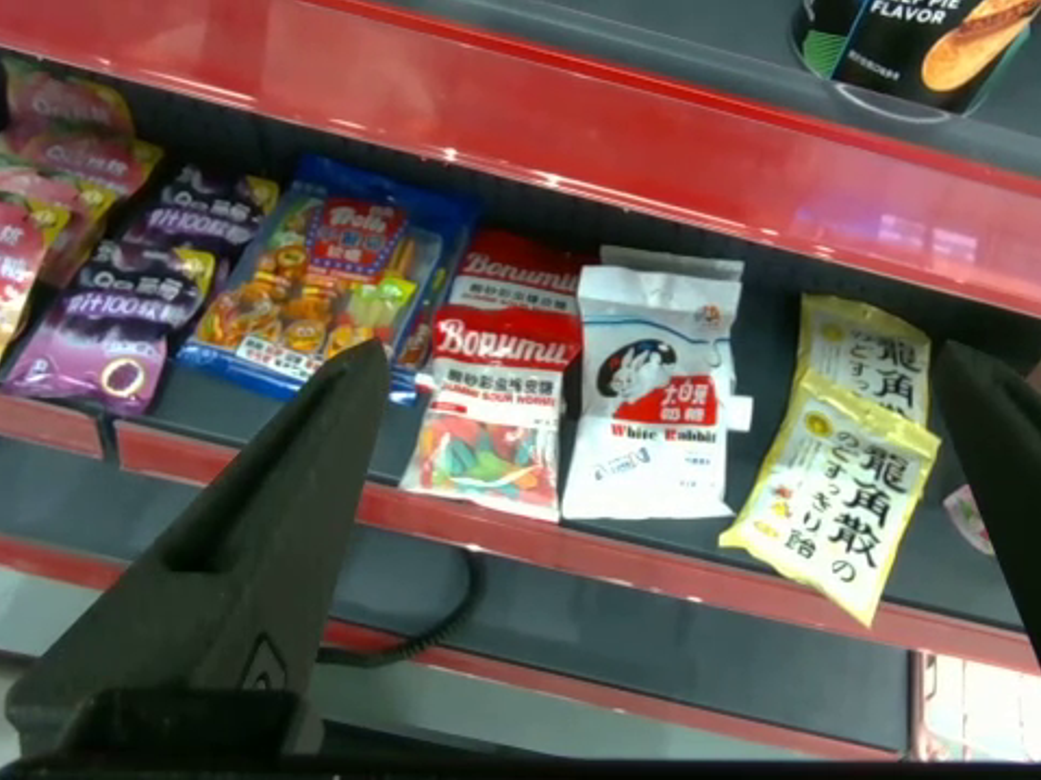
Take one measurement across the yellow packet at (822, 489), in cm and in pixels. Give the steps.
Actual size ~ 12.6 cm
Opposite edges: (766, 461), (902, 530)
Size in pixels = sqrt((902 - 766)**2 + (530 - 461)**2) = 153 px
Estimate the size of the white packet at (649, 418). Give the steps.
Actual size ~ 21.4 cm
Opposite edges: (645, 517), (657, 274)
Size in pixels = sqrt((657 - 645)**2 + (517 - 274)**2) = 243 px
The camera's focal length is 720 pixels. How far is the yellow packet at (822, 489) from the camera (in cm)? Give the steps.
Distance = focal length * actual size / size in pixels = 720 * 12.6 / 153 = 59.3 cm
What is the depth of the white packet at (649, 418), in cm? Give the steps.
Distance = focal length * actual size / size in pixels = 720 * 21.4 / 243 = 63.4 cm
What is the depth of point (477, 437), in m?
0.58
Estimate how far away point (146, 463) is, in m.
0.58
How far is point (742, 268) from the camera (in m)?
0.69
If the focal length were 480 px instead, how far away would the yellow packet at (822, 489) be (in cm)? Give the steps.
Distance = focal length * actual size / size in pixels = 480 * 12.6 / 153 = 39.5 cm
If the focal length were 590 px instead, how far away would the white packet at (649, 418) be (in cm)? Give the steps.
Distance = focal length * actual size / size in pixels = 590 * 21.4 / 243 = 52.0 cm
